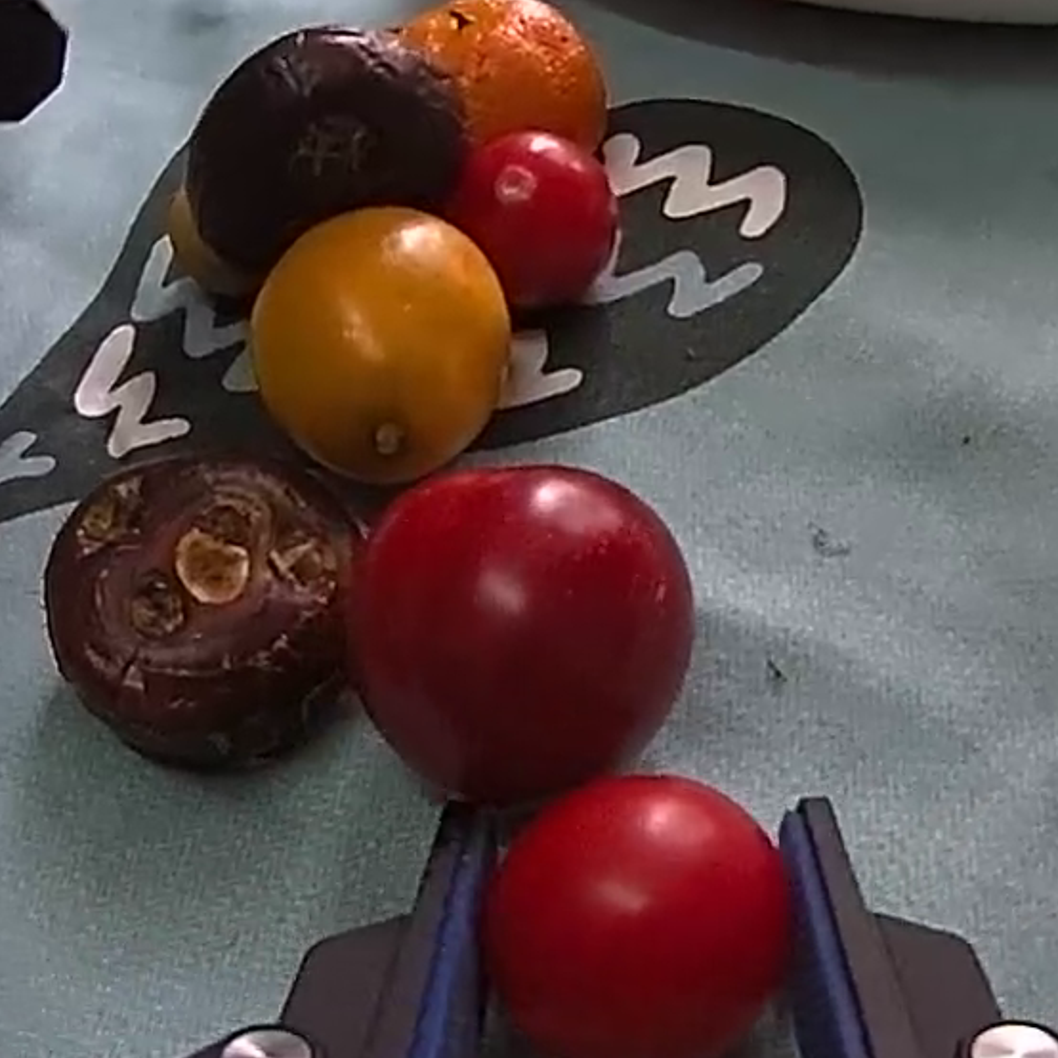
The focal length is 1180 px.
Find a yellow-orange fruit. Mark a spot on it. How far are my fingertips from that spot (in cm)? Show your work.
Where the fingertips would meet: pixel (656, 863), depth ≈ 12.9 cm
Yellow-orange fruit: pixel (380, 340), depth ≈ 14.8 cm
Ahead = object depth - fingertip depth = 14.8 - 12.9 = 1.9 cm
Right of the fingertips ≈ -3.6 cm
Down from the fingertips ≈ -6.2 cm
Distance = √(ahead² + right² + down²) = √(1.9² + (-3.6)² + (-6.2)²) = 7.4 cm
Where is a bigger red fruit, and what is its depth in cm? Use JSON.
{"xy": [520, 633], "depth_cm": 11.5}
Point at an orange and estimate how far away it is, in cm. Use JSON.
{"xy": [514, 60], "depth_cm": 18.9}
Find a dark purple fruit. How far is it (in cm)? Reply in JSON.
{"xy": [323, 146], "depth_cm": 15.3}
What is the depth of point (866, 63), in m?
0.23
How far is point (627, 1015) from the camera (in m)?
0.10
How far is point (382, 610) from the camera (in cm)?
11.9
